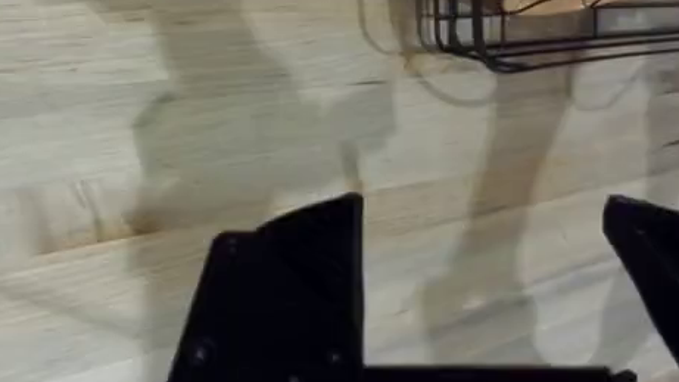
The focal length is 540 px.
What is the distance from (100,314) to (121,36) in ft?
0.643

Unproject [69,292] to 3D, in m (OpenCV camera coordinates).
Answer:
(-0.186, 0.070, 0.383)

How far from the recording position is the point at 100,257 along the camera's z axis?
387 mm

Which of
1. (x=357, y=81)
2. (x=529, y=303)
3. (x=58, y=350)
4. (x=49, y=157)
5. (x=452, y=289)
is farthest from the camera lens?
(x=529, y=303)

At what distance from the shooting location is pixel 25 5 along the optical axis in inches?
13.48

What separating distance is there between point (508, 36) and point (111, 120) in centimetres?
34.9

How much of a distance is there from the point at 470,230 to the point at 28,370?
0.377m

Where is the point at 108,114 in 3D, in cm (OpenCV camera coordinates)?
(-15.7, -5.2, 37.2)

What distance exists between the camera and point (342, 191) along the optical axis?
45.4 centimetres

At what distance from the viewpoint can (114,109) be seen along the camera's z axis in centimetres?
37.3

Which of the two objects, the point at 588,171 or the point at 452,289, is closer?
the point at 452,289

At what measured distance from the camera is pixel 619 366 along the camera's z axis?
658 millimetres

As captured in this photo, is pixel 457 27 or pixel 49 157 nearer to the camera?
pixel 49 157

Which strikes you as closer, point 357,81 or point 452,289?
point 357,81

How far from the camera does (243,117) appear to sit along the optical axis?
1.342 feet

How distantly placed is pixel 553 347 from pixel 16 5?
1.932 ft

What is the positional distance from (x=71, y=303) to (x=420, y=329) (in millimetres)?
300

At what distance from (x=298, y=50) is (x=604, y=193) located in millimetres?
388

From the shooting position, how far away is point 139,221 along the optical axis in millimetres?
393

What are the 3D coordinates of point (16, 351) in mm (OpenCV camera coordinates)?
(-218, 109, 377)

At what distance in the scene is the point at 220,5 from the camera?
1.272 ft

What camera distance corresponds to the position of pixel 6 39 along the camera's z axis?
0.342 m

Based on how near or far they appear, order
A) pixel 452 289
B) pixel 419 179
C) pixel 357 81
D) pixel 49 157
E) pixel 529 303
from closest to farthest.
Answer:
pixel 49 157 → pixel 357 81 → pixel 419 179 → pixel 452 289 → pixel 529 303
